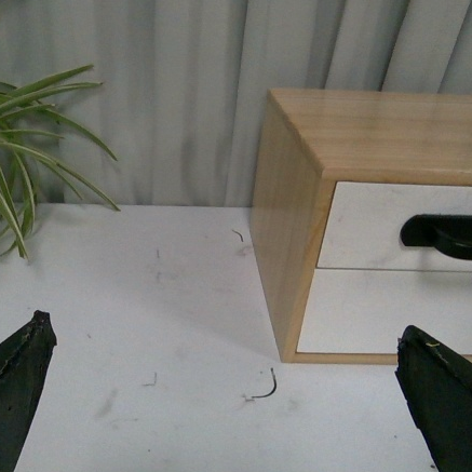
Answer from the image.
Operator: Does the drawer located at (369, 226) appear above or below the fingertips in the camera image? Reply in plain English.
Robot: In the camera image, the drawer located at (369, 226) is above the fingertips.
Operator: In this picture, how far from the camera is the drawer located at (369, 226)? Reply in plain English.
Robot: The estimated depth of the drawer located at (369, 226) from the camera is 13.4 inches.
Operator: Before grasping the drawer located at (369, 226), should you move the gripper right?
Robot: Yes.
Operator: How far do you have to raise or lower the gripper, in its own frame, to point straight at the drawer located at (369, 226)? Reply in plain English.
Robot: The TCP, moving up or down in the tool frame to center on the drawer located at (369, 226), needs to go 3.9 inches down.
